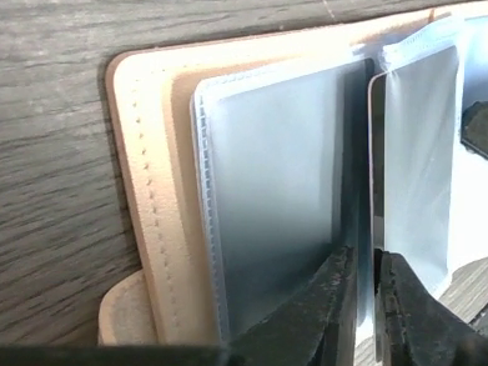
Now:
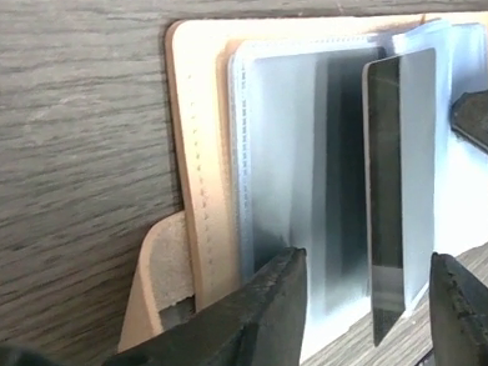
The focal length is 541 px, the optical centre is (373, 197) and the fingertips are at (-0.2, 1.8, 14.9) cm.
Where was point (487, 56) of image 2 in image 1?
out of view
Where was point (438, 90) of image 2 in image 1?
[448, 93]
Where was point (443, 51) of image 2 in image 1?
[455, 53]
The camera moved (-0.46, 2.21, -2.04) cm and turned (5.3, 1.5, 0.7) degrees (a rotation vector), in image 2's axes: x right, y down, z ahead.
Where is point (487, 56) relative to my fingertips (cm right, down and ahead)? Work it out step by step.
Match in image 1: out of view, so can't triangulate
Estimated depth ≈ 22.3 cm
Right of the camera = (x − centre x) × depth / focal length = (487 − 373) × 22.3 / 541 = 4.7 cm
Down from the camera = (y − centre y) × depth / focal length = (56 − 197) × 22.3 / 541 = -5.8 cm
Offset = (right, down, depth) − fingertips = (4.7, -5.8, 22.3) − (-0.2, 1.8, 14.9) = (4.9, -7.6, 7.4) cm
Between the fingers? no
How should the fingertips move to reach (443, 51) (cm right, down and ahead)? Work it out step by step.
Match in image 1: (455, 53)
Lens distortion: small
Corrected for the turn = (455, 53) rotated by (-5.3, -1.5, -0.7) degrees = (438, 105)
Parallax in y = 105 − 51 = 54 px
Pixels from centre = 105 − 197 = -92 px
Depth = (focal length × move down − pixels from centre × move ahead) / parallax = (541 × 2.21 − (-92) × (-2.04)) / 54 = (1195.61 − 187.68) / 54 = 1007.93 / 54 = 18.7 cm
Right of the camera = (x − centre x) × depth / focal length = (443 − 373) × 18.7 / 541 = 2.4 cm
Down from the camera = (y − centre y) × depth / focal length = (51 − 197) × 18.7 / 541 = -5.0 cm
Offset = (right, down, depth) − fingertips = (2.4, -5.0, 18.7) − (-0.2, 1.8, 14.9) = (2.6, -6.8, 3.8) cm
Between the fingers? no
